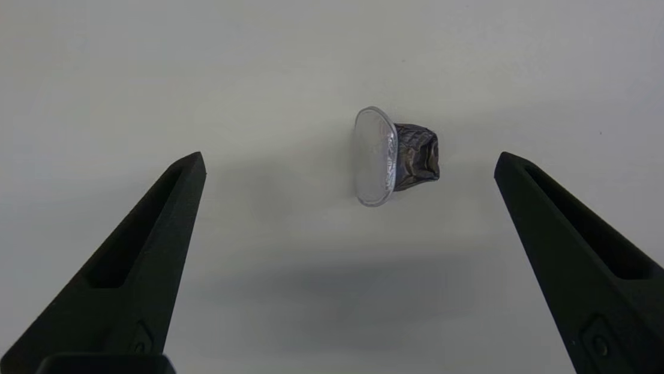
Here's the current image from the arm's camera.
* **point 204,237 distance from lens:** 6.6 inches
* **point 330,198 observed depth:** 6.3 inches
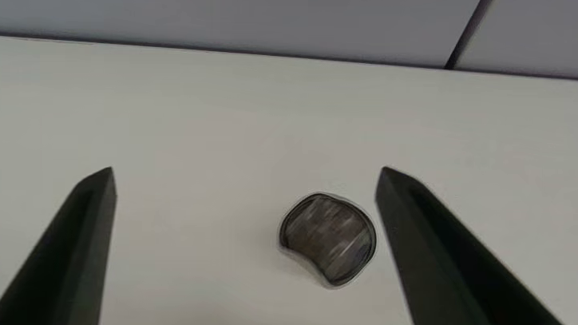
* **the coffee capsule near 327,238 distance from lens:** 7.0 inches
* **point 544,143 observed depth:** 9.0 inches
